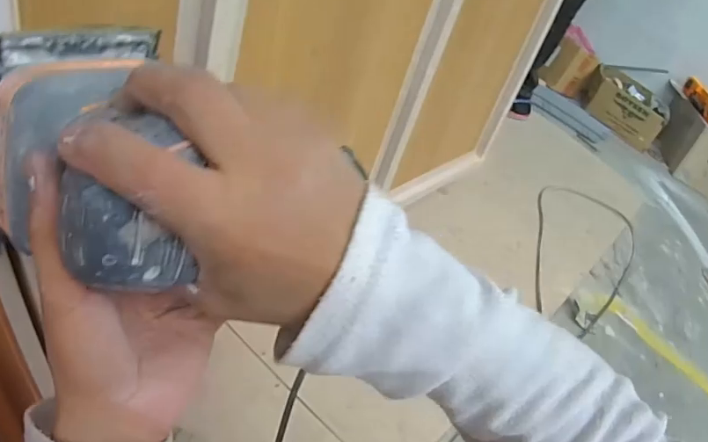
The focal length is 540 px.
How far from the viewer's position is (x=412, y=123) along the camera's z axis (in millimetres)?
890

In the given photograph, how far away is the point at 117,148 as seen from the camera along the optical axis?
0.159m

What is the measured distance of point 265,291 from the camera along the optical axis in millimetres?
213

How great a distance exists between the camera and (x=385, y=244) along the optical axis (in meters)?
0.222

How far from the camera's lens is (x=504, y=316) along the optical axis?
0.803 ft

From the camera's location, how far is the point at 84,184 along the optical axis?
0.549 ft

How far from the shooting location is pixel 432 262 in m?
0.234

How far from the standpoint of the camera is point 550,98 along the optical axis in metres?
2.068

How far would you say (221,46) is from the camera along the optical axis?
0.477 metres
